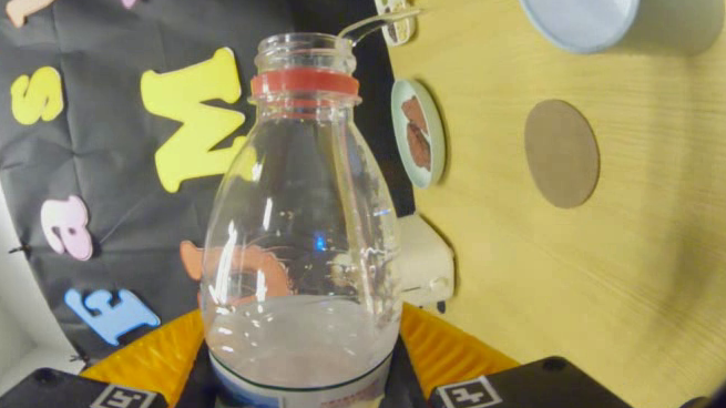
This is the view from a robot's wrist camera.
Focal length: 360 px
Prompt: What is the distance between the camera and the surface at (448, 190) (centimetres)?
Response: around 57.6 centimetres

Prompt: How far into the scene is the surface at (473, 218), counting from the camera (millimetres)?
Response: around 492 millimetres

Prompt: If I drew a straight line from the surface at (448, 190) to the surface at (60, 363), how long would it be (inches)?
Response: around 64.5 inches

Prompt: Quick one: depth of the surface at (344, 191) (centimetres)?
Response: around 9.2 centimetres

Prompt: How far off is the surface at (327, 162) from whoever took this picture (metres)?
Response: around 0.091 metres

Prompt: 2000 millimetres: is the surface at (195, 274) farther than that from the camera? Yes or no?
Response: no

